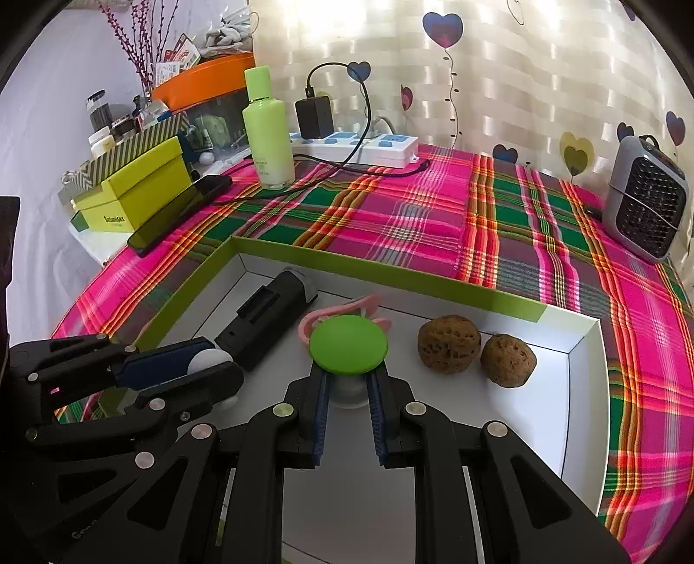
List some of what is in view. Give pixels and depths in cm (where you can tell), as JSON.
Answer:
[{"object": "yellow-green box", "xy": [130, 190], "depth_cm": 27.2}, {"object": "green bottle", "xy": [266, 130], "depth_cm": 24.6}, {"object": "grey heater", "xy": [646, 199]}, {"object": "pink clip", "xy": [343, 310]}, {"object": "black phone", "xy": [182, 212], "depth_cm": 27.4}]

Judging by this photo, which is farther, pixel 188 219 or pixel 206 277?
pixel 188 219

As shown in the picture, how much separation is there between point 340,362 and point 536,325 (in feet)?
0.35

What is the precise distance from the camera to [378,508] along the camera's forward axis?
87mm

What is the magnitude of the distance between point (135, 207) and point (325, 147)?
0.29m

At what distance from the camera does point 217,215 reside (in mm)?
273

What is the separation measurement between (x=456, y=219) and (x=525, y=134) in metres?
0.28

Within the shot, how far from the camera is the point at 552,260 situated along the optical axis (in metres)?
0.17

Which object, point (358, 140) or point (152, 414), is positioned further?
point (358, 140)

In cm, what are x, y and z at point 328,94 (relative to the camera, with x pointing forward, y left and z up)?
(41.5, 3.1, 38.0)

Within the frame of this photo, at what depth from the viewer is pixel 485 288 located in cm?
11.9

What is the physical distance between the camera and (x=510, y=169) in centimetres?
30.1

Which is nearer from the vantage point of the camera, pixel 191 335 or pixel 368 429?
pixel 368 429

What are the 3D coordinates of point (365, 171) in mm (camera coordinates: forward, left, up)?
(282, -23, 136)

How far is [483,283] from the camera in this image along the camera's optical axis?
167 millimetres

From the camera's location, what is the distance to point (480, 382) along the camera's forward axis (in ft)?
0.40

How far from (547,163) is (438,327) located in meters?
0.42

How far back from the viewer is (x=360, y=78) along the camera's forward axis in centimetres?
36.9
